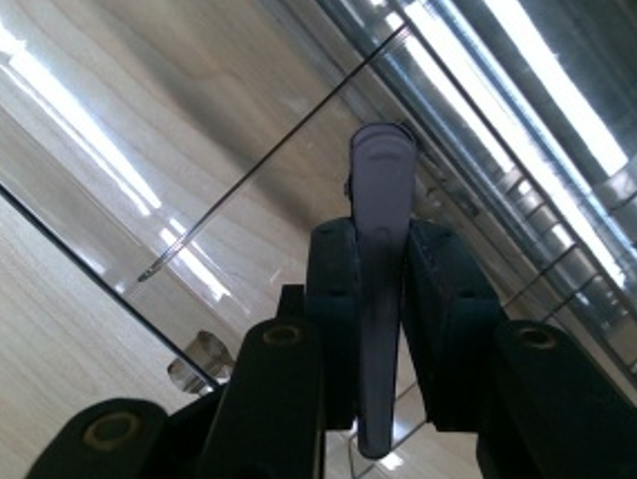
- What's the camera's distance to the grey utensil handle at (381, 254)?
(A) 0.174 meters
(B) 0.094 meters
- (B)
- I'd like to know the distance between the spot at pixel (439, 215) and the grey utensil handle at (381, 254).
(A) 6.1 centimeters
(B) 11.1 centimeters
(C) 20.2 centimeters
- (B)
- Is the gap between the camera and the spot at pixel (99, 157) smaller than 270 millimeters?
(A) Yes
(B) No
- (A)
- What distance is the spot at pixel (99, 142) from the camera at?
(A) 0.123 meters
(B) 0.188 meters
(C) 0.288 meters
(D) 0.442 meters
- (B)
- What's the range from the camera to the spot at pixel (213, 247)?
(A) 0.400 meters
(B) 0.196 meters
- (B)
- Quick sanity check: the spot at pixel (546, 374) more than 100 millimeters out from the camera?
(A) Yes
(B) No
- (B)
